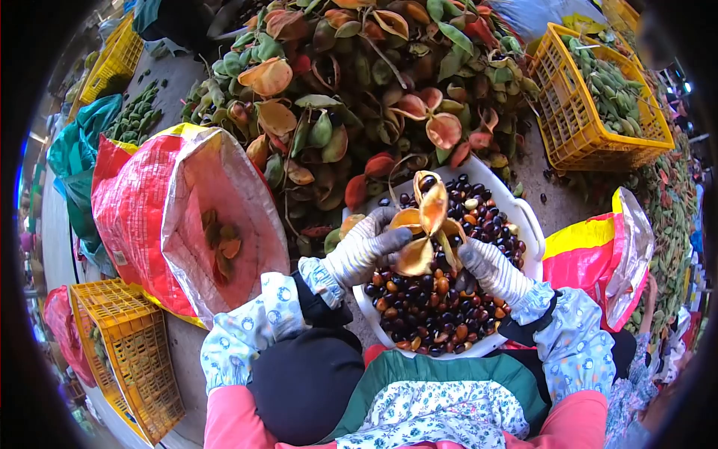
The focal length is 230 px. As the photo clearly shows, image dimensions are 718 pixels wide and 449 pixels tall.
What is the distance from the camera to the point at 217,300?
35.2cm

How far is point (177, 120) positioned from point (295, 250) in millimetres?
667

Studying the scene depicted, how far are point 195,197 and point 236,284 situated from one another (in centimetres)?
25.8

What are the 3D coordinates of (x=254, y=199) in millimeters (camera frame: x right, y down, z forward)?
(-221, -50, 401)

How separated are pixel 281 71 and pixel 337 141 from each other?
0.173 meters

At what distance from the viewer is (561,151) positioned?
0.509 meters

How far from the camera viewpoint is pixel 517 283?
0.253 metres

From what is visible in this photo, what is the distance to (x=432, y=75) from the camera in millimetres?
428

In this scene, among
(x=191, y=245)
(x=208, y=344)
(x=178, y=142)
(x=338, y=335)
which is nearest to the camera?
(x=208, y=344)

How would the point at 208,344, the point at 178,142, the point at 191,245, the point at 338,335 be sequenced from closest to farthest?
the point at 208,344 → the point at 338,335 → the point at 191,245 → the point at 178,142

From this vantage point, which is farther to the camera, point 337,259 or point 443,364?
point 443,364

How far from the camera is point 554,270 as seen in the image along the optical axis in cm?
40.5

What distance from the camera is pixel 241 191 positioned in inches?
15.08

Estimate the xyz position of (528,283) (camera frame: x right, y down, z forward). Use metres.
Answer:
(0.215, 0.079, 0.252)

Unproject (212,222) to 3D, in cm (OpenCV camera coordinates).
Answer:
(-39.6, -0.9, 48.0)

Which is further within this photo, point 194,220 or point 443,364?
point 194,220

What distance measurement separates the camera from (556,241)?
0.485 m

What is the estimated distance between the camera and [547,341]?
207 millimetres

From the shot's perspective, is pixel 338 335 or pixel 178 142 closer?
pixel 338 335

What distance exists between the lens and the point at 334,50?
14.08 inches

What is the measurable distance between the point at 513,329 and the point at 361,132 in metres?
0.493

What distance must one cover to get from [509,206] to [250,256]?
62.7 centimetres

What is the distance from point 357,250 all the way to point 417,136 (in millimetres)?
364
